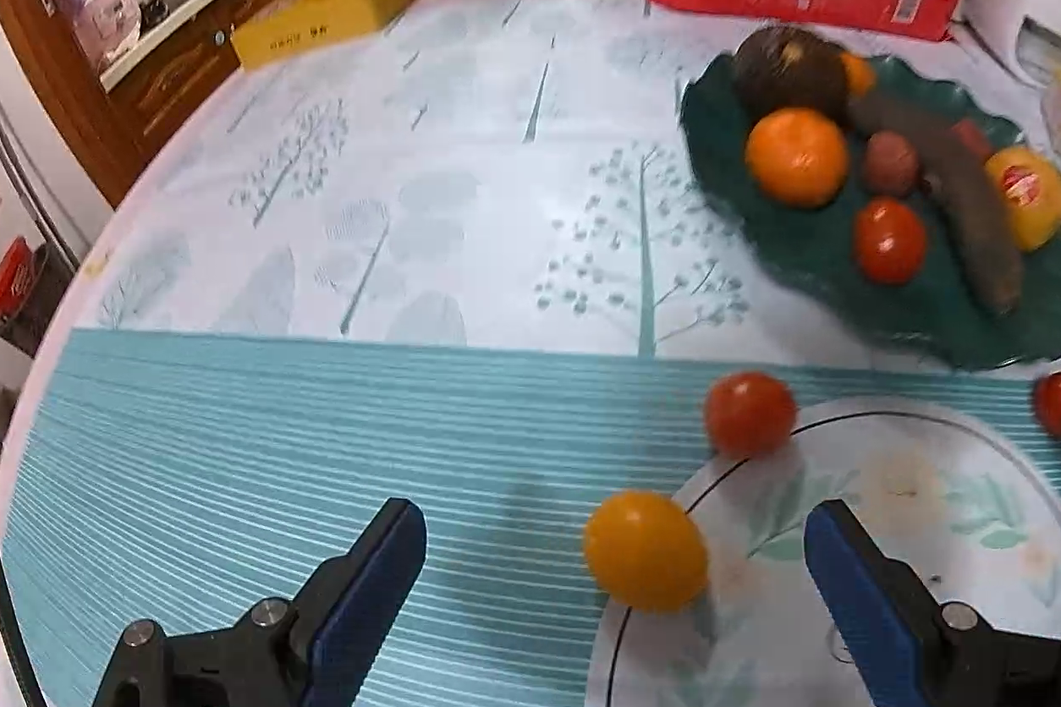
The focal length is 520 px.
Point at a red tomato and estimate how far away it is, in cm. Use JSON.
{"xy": [749, 412], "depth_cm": 15.1}
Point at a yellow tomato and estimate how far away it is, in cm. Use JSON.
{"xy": [645, 561], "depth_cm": 12.6}
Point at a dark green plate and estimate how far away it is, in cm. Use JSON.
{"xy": [1035, 318], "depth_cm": 17.4}
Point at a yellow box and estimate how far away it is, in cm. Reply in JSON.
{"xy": [316, 18], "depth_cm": 35.1}
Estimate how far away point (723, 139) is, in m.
0.23
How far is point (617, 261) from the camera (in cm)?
21.1
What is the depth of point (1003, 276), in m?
0.17
